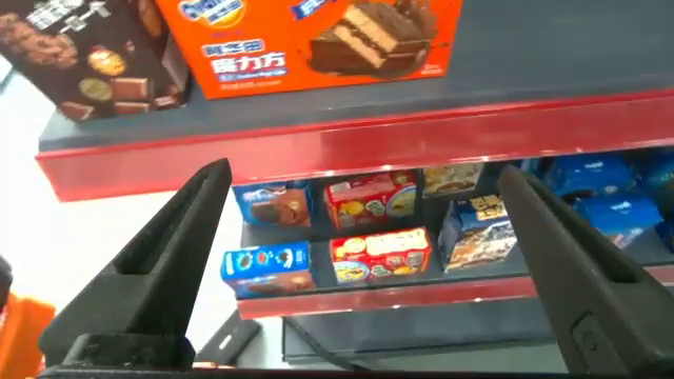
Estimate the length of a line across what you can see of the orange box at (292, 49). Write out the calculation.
Actual span ≈ 17.2 cm
Edge pixels: (181, 49), (451, 49)
Apparent span = 451 - 181 = 270 px
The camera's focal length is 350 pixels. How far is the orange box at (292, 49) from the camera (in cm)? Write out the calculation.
Distance = focal length * actual span / apparent span = 350 * 17.2 / 270 = 22.3 cm
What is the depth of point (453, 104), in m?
0.234
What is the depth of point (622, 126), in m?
0.236
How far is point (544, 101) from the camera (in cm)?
23.0
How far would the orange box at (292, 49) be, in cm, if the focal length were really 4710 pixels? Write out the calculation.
Distance = focal length * actual span / apparent span = 4710 * 17.2 / 270 = 300.0 cm
